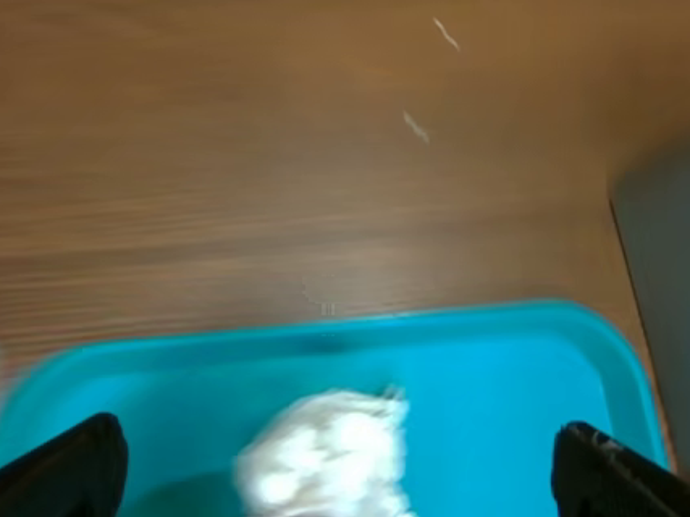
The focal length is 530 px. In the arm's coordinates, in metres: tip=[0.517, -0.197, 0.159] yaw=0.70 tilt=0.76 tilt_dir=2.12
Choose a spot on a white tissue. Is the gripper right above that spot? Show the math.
White tissue: at (320, 466)
Going straight down, the gripper lands at: (294, 425)
Gap right in the image ≈ 0.010 m
Gap up in the image ≈ -0.015 m
Image right, in the arm's axes = (cos(yaw), sin(yaw)) = (cos(0.70), sin(0.70)) = (0.765, 0.644)
Image up, in the arm's axes = (-sin(yaw), cos(yaw)) = (-0.644, 0.765)
Move = gap right × image right + gap up × image up = 0.010 × (0.765, 0.644) + (-0.015) × (-0.644, 0.765) = (0.017, -0.005) m
Target = tip + move = (0.517, -0.197) + (0.017, -0.005) = (0.534, -0.202) m
Length of the move = √(0.017² + (-0.005)²) = 0.018 m
Lined up (within 0.02 m)? 0.018 < 0.02, so yes
